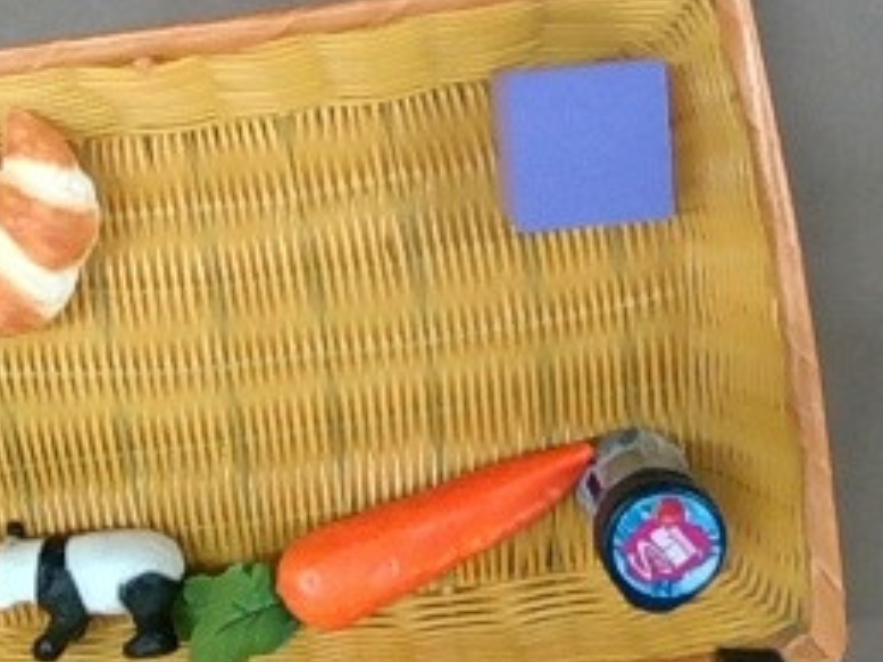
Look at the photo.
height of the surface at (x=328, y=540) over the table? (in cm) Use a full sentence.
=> The surface at (x=328, y=540) is 3.1cm above the table.
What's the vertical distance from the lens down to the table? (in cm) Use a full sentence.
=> The camera is 56.5cm above the table.
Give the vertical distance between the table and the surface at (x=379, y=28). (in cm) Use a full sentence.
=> The surface at (x=379, y=28) is 5.0cm above the table.
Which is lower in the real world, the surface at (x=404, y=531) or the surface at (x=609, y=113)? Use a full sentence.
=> Of the surface at (x=404, y=531) and the surface at (x=609, y=113), the surface at (x=404, y=531) is lower.
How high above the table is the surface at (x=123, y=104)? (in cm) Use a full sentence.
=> Measured up from the table, the surface at (x=123, y=104) is at 2.4cm.
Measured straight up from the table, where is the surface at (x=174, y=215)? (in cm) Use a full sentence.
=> The surface at (x=174, y=215) is 0.0cm above the table.
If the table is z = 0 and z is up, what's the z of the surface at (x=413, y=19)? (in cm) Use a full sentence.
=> Relative to the table, the height of the surface at (x=413, y=19) is 5.4cm.
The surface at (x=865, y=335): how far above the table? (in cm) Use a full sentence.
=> The surface at (x=865, y=335) is 0.0cm above the table.
